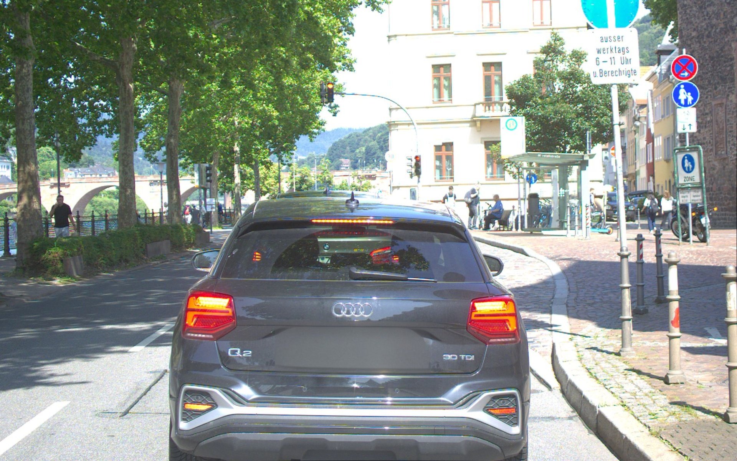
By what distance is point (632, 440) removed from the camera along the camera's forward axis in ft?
25.2

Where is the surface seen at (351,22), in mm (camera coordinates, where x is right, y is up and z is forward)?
(-517, 6869, 44703)

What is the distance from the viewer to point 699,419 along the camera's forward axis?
26.1 feet

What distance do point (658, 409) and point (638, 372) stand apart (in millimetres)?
1471

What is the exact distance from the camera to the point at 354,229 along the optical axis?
6.39 meters

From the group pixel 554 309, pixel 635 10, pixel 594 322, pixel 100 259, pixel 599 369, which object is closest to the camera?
pixel 599 369

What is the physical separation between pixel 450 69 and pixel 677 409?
6250 centimetres

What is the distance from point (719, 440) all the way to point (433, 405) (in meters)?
2.19

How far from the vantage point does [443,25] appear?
70069 mm

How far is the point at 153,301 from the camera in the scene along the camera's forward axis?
64.3ft

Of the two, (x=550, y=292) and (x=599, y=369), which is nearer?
(x=599, y=369)

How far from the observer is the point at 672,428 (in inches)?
306

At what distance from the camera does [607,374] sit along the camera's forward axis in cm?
993

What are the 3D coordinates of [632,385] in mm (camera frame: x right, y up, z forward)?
(1887, -1128, 9338)

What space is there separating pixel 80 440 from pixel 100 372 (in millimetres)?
3263

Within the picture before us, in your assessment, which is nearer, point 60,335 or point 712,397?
point 712,397

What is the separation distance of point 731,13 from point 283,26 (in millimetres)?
23134

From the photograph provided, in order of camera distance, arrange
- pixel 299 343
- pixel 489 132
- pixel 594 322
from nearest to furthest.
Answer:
pixel 299 343
pixel 594 322
pixel 489 132

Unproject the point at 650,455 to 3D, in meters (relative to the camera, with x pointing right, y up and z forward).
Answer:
(1.56, -1.25, 7.20)

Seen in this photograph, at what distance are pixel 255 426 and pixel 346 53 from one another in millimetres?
39060

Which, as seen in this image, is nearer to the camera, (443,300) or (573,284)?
(443,300)

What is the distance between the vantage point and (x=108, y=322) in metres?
16.6

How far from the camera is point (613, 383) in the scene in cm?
939
